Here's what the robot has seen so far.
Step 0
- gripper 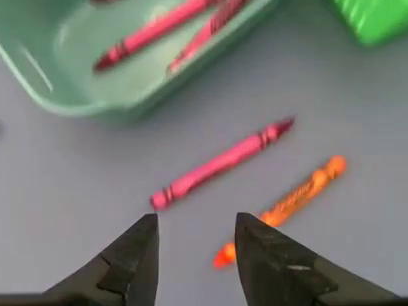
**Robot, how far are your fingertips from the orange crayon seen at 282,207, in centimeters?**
8.1

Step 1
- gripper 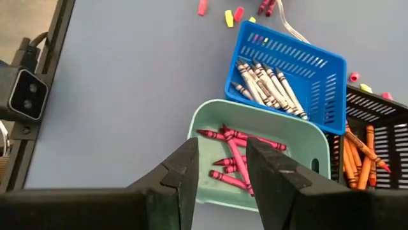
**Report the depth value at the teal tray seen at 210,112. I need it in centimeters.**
23.6

